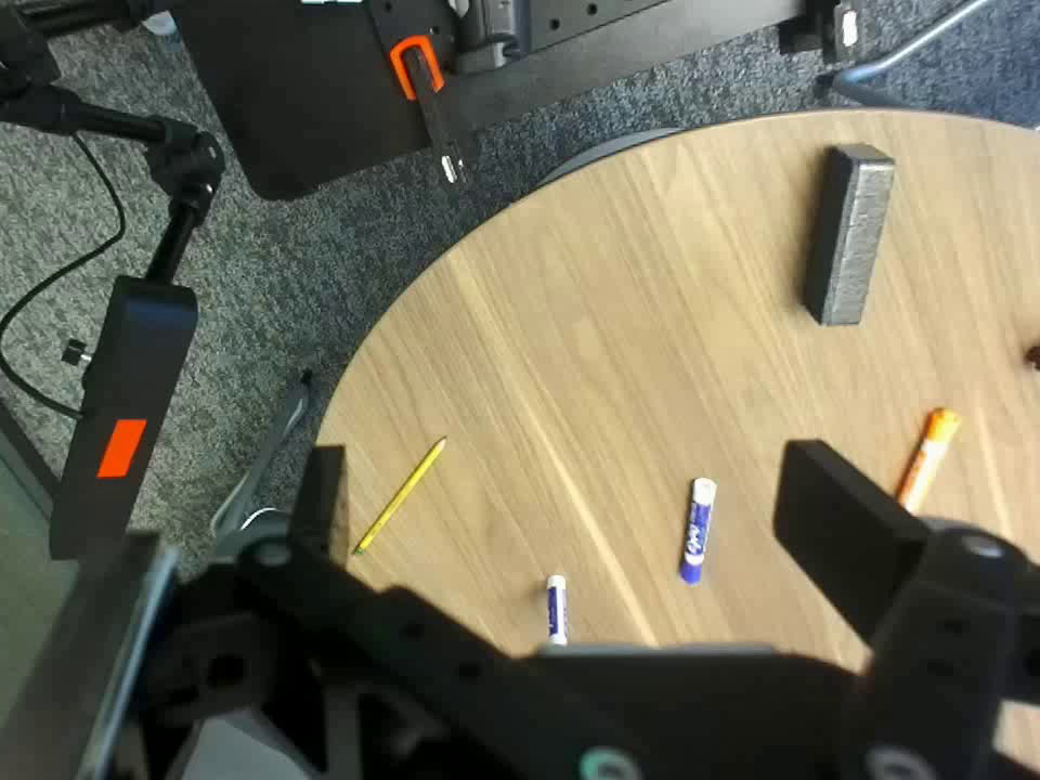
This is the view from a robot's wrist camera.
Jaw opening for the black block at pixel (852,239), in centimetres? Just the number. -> 5
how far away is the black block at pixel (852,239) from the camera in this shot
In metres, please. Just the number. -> 0.60
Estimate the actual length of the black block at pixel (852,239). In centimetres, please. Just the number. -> 14
